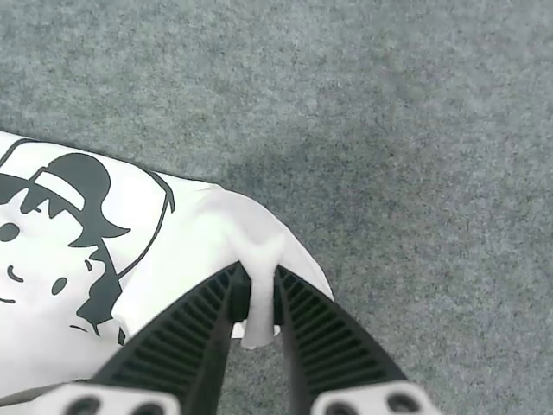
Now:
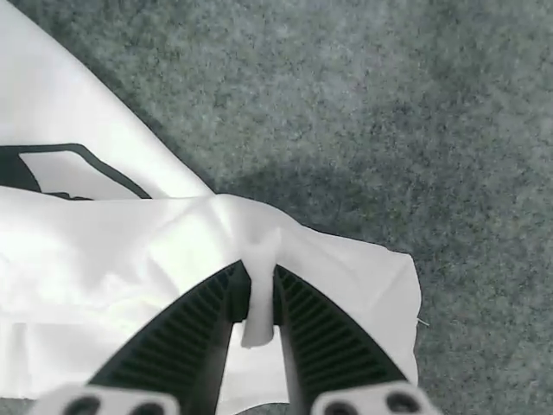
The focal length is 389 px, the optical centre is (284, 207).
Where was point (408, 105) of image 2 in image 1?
[207, 115]
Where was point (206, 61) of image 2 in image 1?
[52, 122]
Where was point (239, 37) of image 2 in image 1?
[72, 101]
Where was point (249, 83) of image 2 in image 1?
[87, 128]
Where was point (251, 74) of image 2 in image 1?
[87, 122]
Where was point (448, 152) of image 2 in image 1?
[246, 139]
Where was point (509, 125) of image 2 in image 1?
[284, 111]
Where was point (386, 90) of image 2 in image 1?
[188, 109]
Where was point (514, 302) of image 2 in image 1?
[330, 229]
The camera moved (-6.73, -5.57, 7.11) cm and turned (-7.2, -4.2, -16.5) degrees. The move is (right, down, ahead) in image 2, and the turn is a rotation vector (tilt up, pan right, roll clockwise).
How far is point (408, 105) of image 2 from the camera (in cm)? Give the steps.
Match in image 1: (207, 115)
Lens distortion: small
Corrected for the turn = (207, 115) rotated by (7.2, 4.2, 16.5) degrees = (271, 48)
Shift in x = 271 - 408 = -137 px
Pixels from centre = 271 - 284 = -13 px
Depth = (focal length * move right - pixels from centre * move ahead) / shift = (389 * (-6.73) - (-13) * 7.11) / (-137) = (-2617.97 - (-92.43)) / (-137) = -2525.54 / (-137) = 18.4 cm
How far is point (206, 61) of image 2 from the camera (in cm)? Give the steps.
Match in image 1: (52, 122)
Lens distortion: small
Corrected for the turn = (52, 122) rotated by (7.2, 4.2, 16.5) degrees = (120, 14)
Shift in x = 120 - 206 = -86 px
Pixels from centre = 120 - 284 = -164 px
Depth = (focal length * move right - pixels from centre * move ahead) / shift = (389 * (-6.73) - (-164) * 7.11) / (-86) = (-2617.97 - (-1166.04)) / (-86) = -1451.93 / (-86) = 16.9 cm
